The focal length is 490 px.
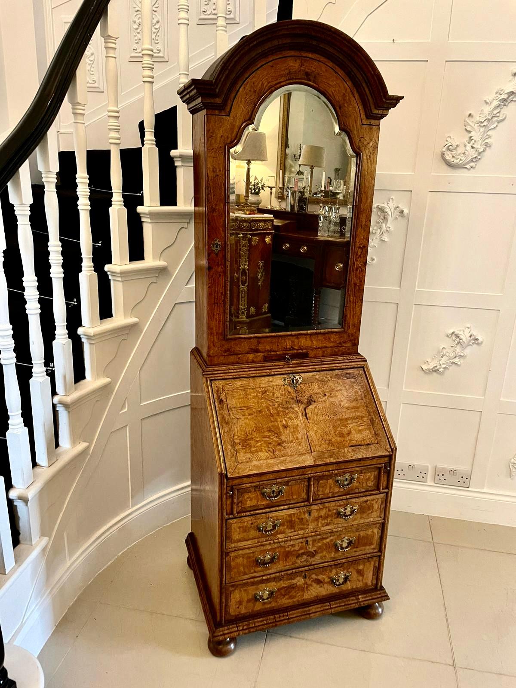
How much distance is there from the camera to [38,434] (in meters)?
1.57

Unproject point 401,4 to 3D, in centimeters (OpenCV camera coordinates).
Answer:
(55, -130, 188)

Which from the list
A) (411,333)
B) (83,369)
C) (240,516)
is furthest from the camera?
(411,333)

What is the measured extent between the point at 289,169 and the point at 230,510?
3.53 feet

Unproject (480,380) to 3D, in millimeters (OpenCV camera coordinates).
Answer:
(1001, 166, 2211)

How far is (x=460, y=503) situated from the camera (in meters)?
2.35

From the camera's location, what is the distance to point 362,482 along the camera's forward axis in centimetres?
166

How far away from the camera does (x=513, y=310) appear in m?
2.11

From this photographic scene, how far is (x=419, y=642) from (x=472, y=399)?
3.38ft

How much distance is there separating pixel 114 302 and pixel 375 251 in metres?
1.12

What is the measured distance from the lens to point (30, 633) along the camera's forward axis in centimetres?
156

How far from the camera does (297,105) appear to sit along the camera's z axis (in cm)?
147

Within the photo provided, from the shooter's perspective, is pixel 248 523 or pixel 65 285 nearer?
pixel 248 523

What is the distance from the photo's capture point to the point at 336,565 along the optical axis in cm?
171

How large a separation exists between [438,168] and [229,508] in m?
1.56

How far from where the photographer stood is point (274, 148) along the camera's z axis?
1.49m

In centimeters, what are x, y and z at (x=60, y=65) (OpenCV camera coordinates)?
(-58, -82, 145)

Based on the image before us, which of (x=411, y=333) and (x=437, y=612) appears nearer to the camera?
(x=437, y=612)

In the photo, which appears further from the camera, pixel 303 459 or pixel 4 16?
pixel 4 16

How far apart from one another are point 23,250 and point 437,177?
1.59 meters

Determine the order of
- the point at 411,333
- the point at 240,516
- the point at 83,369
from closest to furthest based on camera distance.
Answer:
1. the point at 240,516
2. the point at 83,369
3. the point at 411,333

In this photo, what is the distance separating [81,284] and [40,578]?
0.98 m

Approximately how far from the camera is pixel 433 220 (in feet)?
6.79
